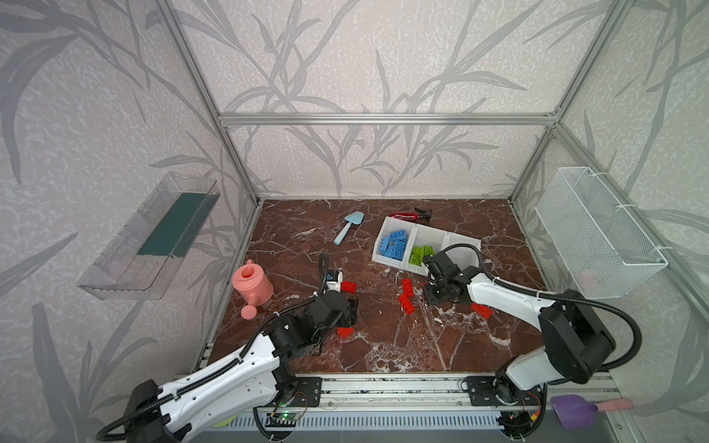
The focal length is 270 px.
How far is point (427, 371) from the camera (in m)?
0.790
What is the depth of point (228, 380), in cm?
46.3
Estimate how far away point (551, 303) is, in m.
0.478
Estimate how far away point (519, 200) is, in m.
1.245
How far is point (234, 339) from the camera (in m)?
0.843
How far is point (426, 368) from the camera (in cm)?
79.2
